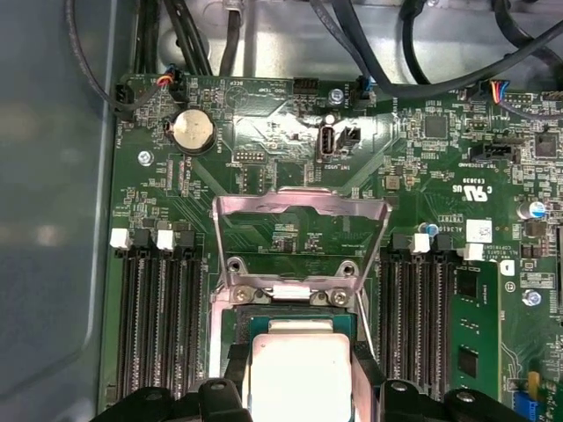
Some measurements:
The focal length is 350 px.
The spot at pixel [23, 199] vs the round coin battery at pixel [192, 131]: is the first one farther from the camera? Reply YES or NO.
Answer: NO.
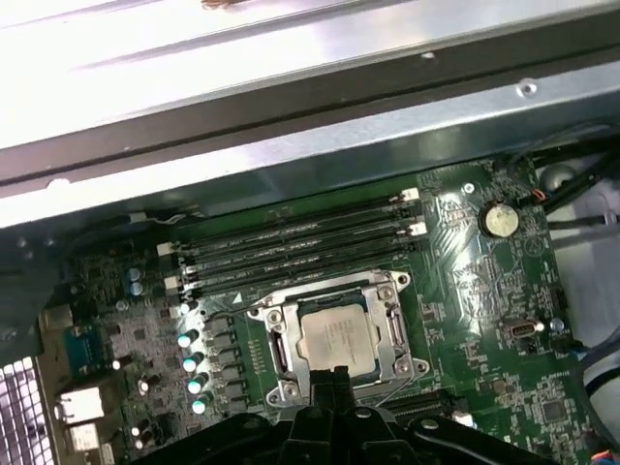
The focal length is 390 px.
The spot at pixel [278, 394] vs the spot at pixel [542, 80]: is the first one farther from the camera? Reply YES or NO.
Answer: YES.
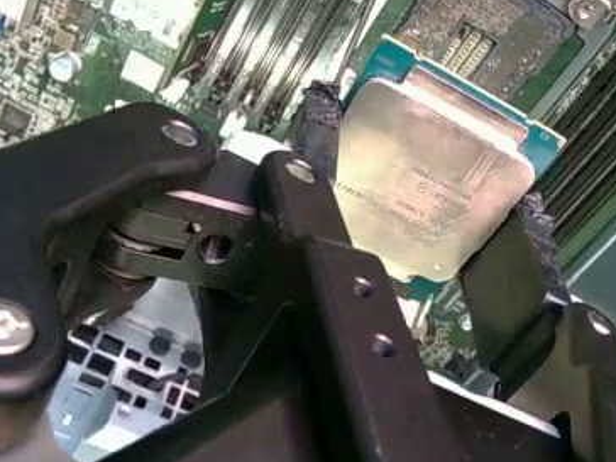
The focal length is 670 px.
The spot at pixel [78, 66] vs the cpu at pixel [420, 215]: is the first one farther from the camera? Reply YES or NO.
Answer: YES.
